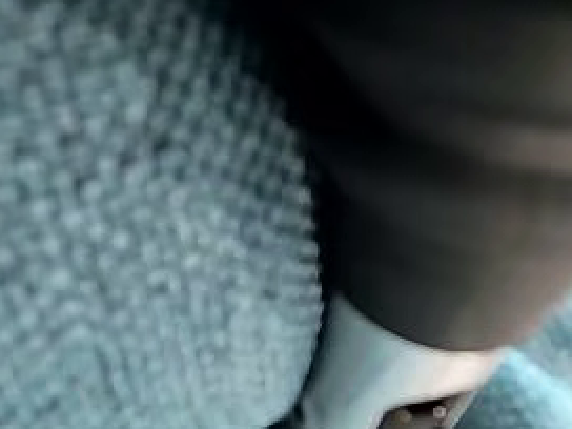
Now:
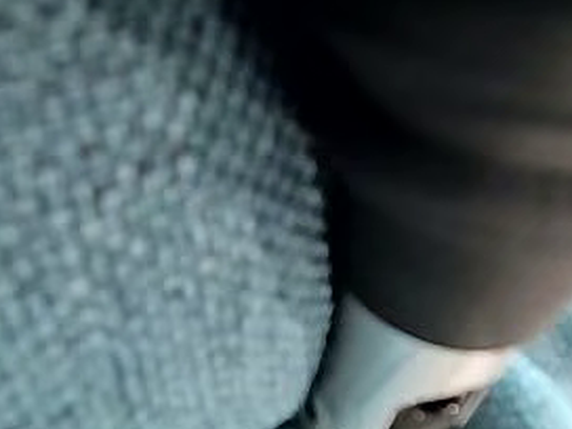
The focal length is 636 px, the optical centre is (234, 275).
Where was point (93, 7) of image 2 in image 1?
moved
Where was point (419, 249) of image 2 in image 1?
on the gripper
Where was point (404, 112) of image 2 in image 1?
on the gripper
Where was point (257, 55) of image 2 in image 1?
on the gripper
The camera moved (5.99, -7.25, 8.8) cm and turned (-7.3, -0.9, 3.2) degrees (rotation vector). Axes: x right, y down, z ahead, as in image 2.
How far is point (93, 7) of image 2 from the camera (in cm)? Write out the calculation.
In image 1: it moved, so can't triangulate
Estimated depth ~ 5.5 cm
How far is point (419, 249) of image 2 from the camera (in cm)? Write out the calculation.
In image 1: it moves with the camera, so can't triangulate
Estimated depth ~ 6.6 cm
